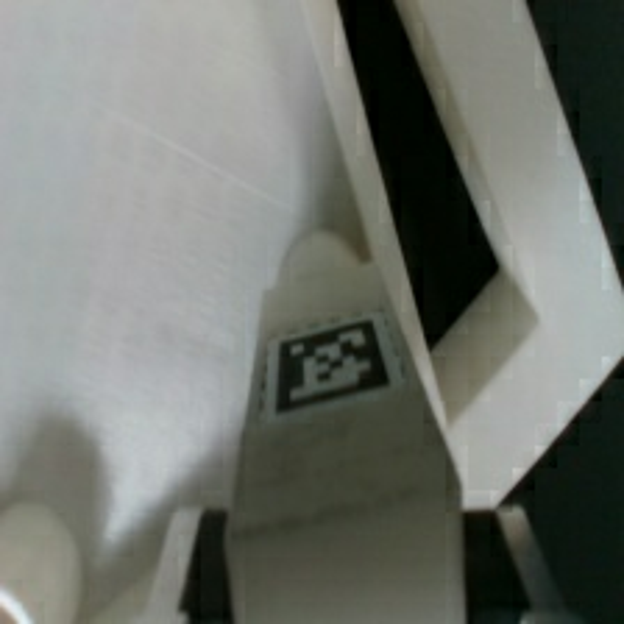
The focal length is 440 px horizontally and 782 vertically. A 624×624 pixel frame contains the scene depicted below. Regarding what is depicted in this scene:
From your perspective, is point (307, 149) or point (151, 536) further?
point (151, 536)

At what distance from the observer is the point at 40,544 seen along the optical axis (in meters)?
0.13

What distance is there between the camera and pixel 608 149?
0.447 ft

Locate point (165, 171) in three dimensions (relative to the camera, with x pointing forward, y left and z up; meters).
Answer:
(0.117, 0.040, 0.020)

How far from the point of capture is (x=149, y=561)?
137mm

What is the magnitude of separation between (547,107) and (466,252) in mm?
35

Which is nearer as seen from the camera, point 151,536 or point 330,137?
point 330,137

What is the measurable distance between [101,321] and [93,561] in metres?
0.04

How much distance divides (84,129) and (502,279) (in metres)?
0.12

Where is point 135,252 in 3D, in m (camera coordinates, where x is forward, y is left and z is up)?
(0.121, 0.050, 0.008)

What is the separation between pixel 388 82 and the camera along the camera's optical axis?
0.424ft

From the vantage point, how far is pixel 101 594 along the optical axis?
139mm

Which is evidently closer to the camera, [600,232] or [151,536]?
[600,232]

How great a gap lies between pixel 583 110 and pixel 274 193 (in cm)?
9.5

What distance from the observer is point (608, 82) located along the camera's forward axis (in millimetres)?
133

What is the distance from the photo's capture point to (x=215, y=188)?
0.387 ft

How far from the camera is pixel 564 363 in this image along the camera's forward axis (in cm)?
12.1

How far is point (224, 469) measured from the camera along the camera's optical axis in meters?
0.13

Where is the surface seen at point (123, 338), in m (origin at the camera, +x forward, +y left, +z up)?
(0.126, 0.055, -0.005)

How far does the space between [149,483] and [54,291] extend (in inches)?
1.61

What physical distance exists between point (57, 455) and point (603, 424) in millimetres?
177
